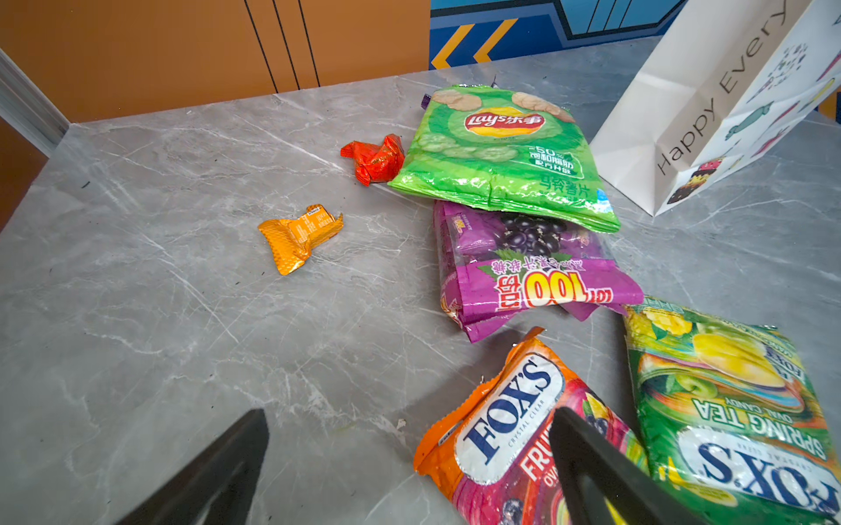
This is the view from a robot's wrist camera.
approach-axis distance from the fingertips to the large green chip bag @ 497,150	200 millimetres.
required TCP move to reach the white paper bag @ 743,66	Right: 273 millimetres, up: 110 millimetres, forward: 212 millimetres.
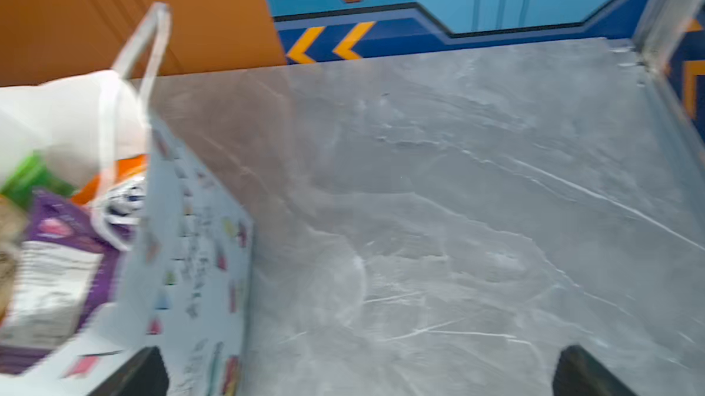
approach-axis distance from the fingertips to the green packet @ 32,175	217 millimetres.
